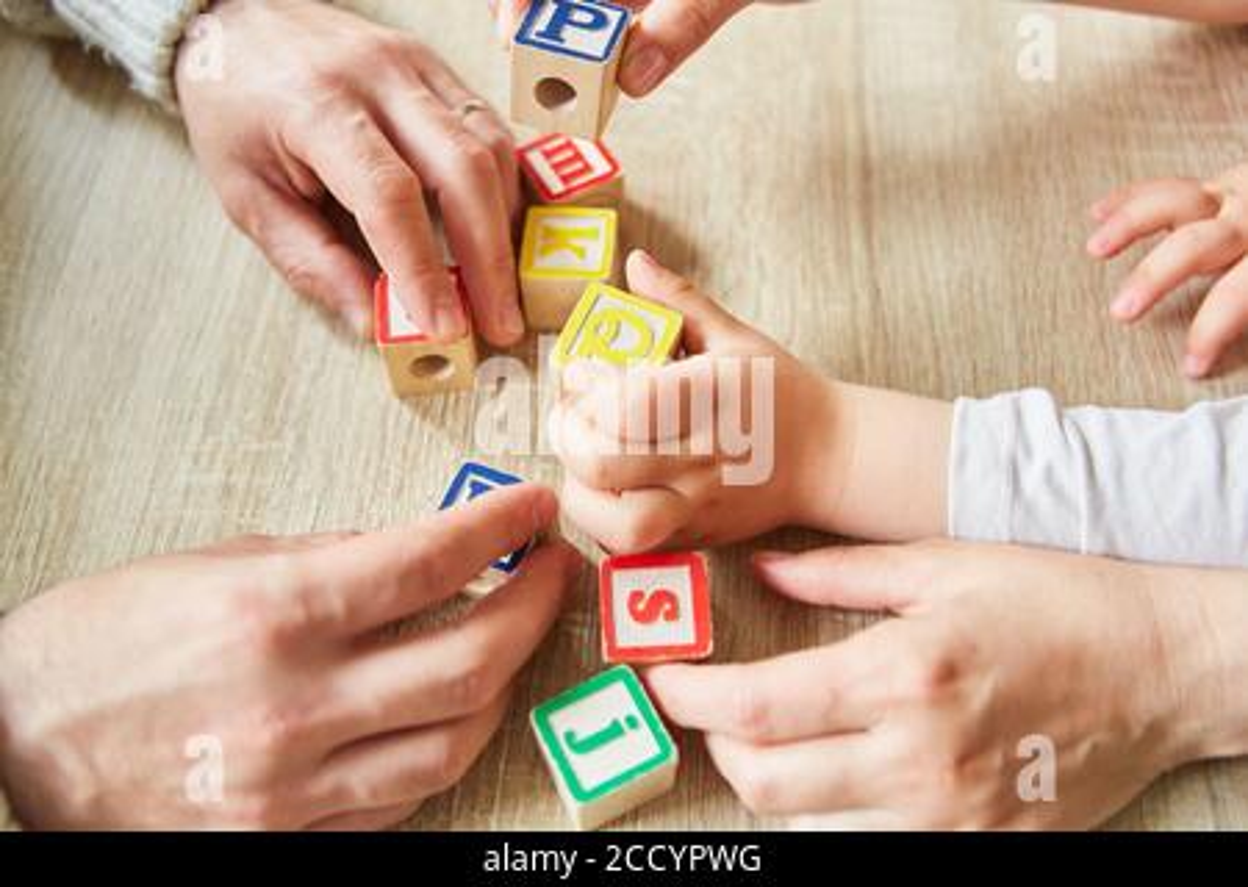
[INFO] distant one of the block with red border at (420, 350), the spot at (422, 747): block with red border at (420, 350)
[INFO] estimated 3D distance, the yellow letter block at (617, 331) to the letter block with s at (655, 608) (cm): 8.4
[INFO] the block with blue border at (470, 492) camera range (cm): 52.9
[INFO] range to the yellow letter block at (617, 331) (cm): 53.2
